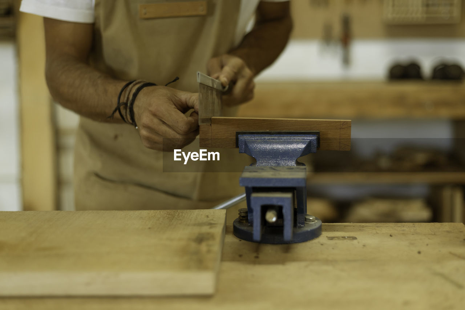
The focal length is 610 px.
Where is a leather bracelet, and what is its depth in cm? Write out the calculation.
Location: (134, 99)
Opposite edges: (129, 123), (145, 82)
Apparent size = √((145 - 129)² + (123 - 82)²) = 44 px
Physical size ≈ 6.7 cm
Depth = focal length · physical size / apparent size = 610 · 6.7 / 44 = 92.9 cm
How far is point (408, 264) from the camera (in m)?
0.730
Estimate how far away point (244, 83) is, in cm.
105.6
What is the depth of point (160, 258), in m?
0.705
